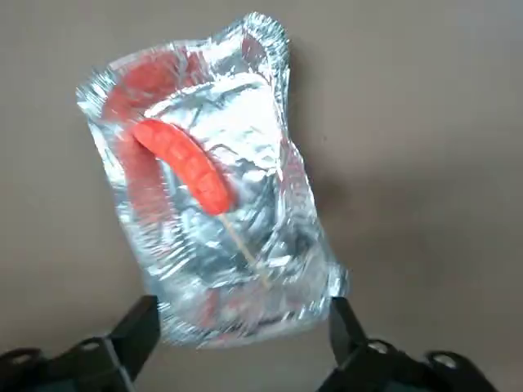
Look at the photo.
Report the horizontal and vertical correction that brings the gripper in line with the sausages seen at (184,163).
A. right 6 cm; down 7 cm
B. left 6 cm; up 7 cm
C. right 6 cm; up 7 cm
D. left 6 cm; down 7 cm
B
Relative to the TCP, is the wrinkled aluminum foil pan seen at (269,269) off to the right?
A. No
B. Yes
B
